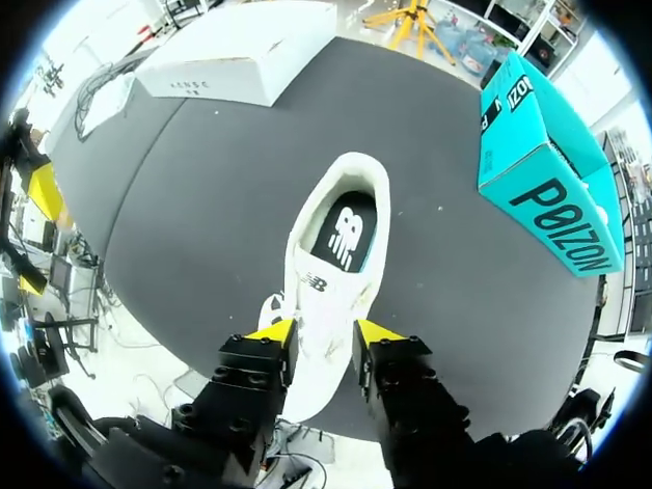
Question: Checking: how far is the point at <216, 114> from my camera right now, in centimetres?
Answer: 30.1 centimeters

Question: quick q: the point at <179, 249> farther from cam than the point at <196, 98>?
Answer: Nope

Question: What's the depth of the point at <394, 262> in this frame, in centimetres?
Answer: 25.9 centimeters

Question: So how far is the point at <295, 120> from the point at <196, 98>, in centimetres?
Answer: 24.0 centimeters

Question: Please report the distance between the lens and the point at <403, 205>. Answer in centimetres.
Answer: 27.0 centimeters

Question: Is the point at <295, 120> more distant from the camera than 20 centimeters?
Answer: Yep

